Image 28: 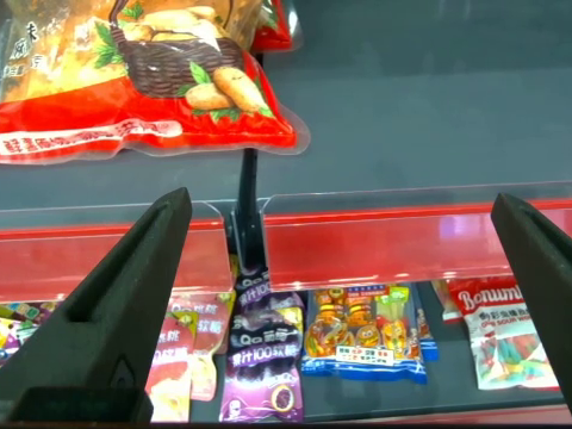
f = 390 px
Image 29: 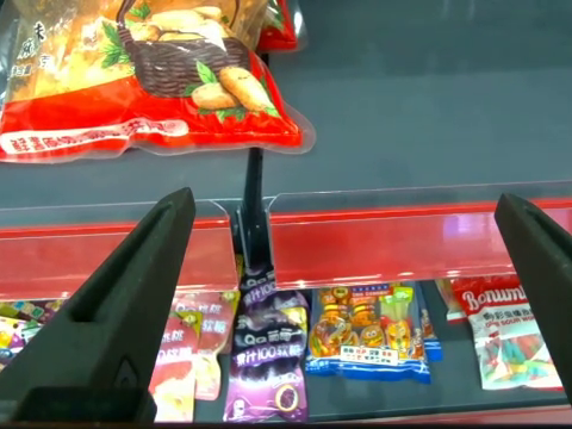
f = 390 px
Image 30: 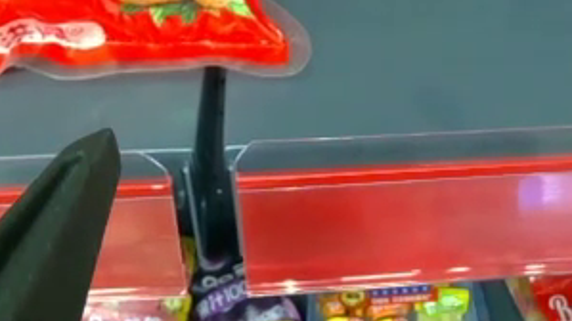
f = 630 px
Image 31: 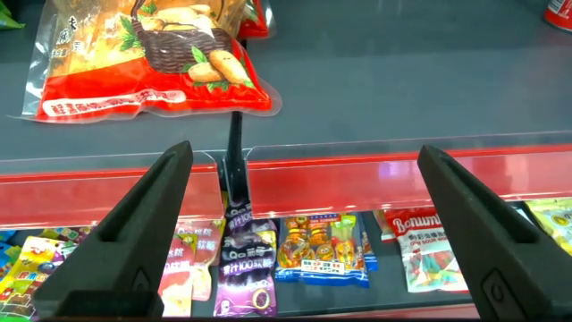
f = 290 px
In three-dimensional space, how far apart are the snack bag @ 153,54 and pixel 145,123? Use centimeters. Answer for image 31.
About 5.2 cm
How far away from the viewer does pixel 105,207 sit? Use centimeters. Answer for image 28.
About 20.8 cm
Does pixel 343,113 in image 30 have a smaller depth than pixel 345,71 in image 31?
Yes
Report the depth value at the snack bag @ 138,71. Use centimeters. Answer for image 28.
About 22.4 cm
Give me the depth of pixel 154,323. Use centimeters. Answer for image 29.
About 9.5 cm
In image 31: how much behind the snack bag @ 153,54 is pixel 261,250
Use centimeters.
About 33.4 cm
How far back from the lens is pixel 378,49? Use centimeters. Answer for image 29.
About 30.2 cm
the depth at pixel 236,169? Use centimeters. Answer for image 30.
About 20.0 cm
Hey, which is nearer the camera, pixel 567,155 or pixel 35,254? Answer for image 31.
Pixel 567,155
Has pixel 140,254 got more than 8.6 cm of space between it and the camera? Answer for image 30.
Yes
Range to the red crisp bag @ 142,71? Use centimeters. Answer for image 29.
About 22.7 cm
